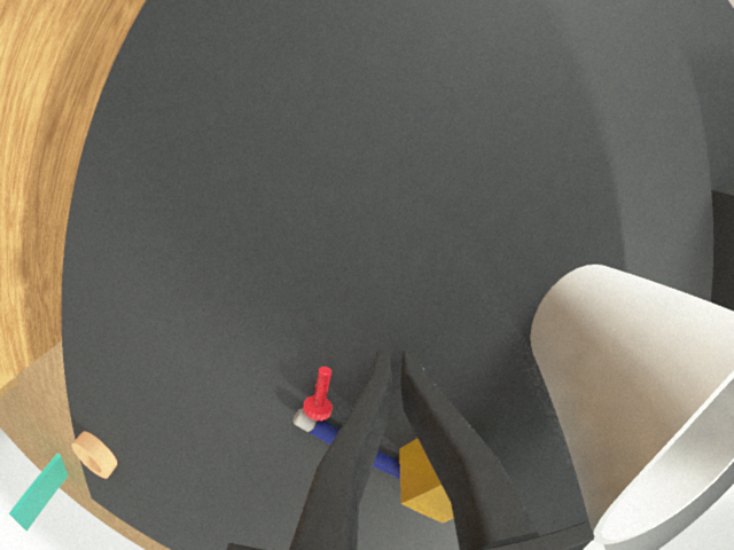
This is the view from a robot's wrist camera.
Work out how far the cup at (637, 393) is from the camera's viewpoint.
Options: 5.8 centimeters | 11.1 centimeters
5.8 centimeters
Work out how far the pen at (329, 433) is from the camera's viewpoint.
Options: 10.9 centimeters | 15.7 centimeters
15.7 centimeters
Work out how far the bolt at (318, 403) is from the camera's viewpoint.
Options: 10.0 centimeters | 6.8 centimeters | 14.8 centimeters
14.8 centimeters
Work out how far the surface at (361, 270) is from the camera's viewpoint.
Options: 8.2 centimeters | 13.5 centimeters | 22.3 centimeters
13.5 centimeters
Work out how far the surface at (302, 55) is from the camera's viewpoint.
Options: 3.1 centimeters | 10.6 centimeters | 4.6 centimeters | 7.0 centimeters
10.6 centimeters
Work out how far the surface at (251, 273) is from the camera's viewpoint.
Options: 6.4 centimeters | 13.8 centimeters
13.8 centimeters
